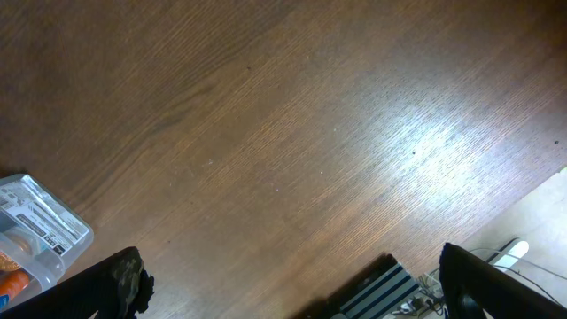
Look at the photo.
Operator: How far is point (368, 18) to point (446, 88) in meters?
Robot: Approx. 0.127 meters
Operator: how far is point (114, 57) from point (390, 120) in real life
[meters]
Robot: Approx. 0.320 meters
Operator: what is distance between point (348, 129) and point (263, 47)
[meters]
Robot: Approx. 0.137 meters
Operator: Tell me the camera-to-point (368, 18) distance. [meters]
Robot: Approx. 0.315 meters
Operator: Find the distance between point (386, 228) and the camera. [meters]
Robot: Approx. 0.386 meters
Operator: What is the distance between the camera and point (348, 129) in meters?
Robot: Approx. 0.347 meters
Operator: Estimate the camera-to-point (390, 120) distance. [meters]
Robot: Approx. 0.347 meters
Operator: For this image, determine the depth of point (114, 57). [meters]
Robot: Approx. 0.306 meters
